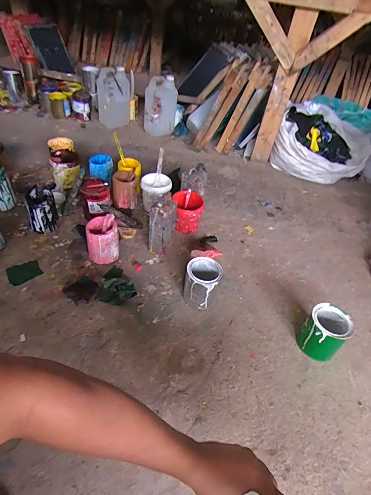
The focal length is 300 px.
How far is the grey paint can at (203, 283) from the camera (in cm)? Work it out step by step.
Endpoints: (202, 256), (202, 309)
True size ≈ 16.6 cm
Size in the image = 309 - 256 = 53 px
Depth = focal length × true size / size in the image = 300 × 16.6 / 53 = 94.0 cm
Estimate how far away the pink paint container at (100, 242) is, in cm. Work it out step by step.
Endpoints: (99, 216), (106, 265)
True size ≈ 16.8 cm
Size in the image = √((106 - 99)² + (265 - 216)²) = 49 px
Depth = focal length × true size / size in the image = 300 × 16.8 / 49 = 102.9 cm
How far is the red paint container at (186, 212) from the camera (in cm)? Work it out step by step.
Endpoints: (187, 189), (187, 234)
True size ≈ 17.7 cm
Size in the image = 234 - 189 = 45 px
Depth = focal length × true size / size in the image = 300 × 17.7 / 45 = 118.0 cm
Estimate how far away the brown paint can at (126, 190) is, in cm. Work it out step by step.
Endpoints: (124, 171), (124, 209)
True size ≈ 15.5 cm
Size in the image = 209 - 171 = 38 px
Depth = focal length × true size / size in the image = 300 × 15.5 / 38 = 122.4 cm
